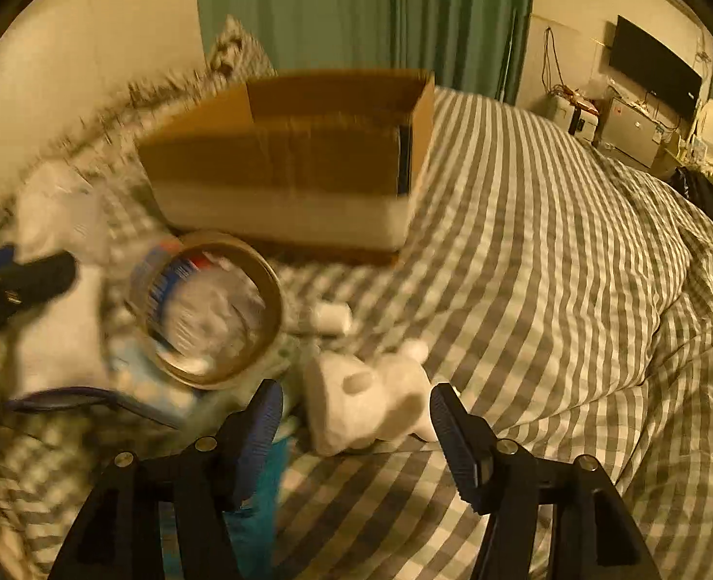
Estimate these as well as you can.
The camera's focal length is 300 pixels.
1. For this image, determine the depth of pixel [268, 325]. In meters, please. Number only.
0.167
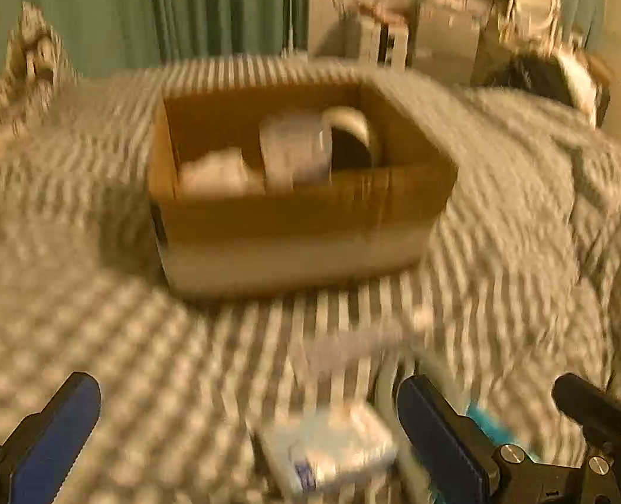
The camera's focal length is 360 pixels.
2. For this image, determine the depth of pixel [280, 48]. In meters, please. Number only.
2.042
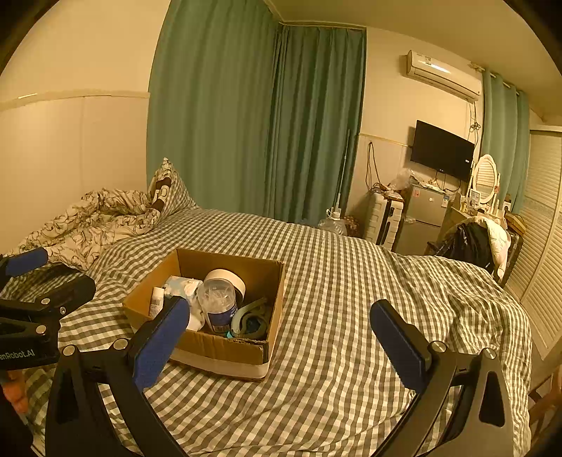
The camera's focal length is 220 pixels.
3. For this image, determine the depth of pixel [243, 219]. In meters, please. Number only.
0.771
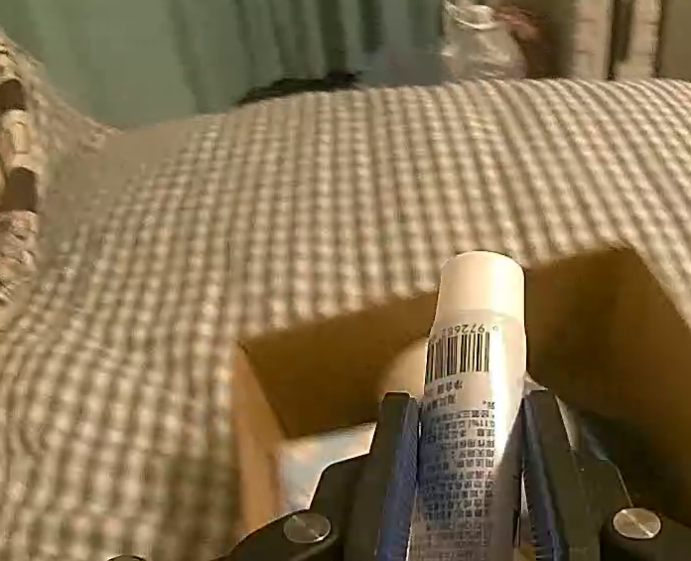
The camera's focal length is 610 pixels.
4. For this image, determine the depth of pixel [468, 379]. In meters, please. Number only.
0.114
